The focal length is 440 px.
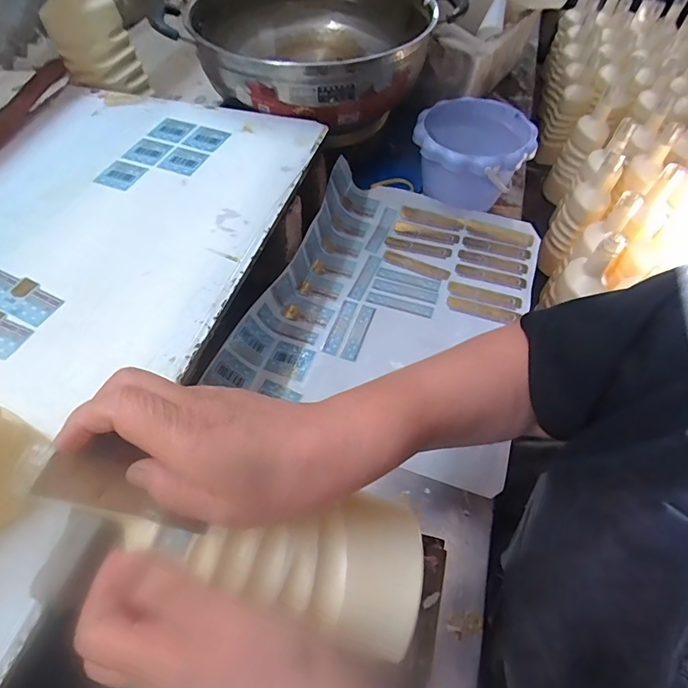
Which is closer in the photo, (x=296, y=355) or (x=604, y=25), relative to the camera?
(x=296, y=355)

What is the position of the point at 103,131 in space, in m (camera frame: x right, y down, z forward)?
(-0.296, -0.261, 0.544)

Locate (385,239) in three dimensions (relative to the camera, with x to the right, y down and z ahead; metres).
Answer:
(0.058, -0.148, 0.624)

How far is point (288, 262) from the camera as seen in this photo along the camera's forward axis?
0.524m

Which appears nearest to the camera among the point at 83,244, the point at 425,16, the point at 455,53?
the point at 83,244

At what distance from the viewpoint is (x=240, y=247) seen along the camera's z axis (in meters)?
0.431

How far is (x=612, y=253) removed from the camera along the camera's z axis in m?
0.621

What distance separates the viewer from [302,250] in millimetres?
550

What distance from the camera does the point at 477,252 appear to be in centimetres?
60.9

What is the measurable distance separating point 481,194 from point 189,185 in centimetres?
36.7

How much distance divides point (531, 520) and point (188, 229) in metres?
0.395

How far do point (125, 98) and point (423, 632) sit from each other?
0.703 meters

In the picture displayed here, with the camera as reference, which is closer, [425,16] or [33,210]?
[33,210]

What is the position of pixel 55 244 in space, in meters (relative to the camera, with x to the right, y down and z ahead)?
(-0.289, -0.100, 0.443)

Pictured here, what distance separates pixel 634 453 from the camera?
0.247 m

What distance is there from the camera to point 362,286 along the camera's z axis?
573 millimetres

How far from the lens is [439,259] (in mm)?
604

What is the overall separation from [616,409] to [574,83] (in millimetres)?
1145

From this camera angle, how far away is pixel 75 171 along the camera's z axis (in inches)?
19.92

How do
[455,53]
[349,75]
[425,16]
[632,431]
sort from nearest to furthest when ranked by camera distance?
[632,431] < [349,75] < [425,16] < [455,53]

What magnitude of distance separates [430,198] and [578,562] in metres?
0.505

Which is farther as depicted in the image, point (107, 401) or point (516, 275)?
point (516, 275)

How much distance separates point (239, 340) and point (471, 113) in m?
0.450
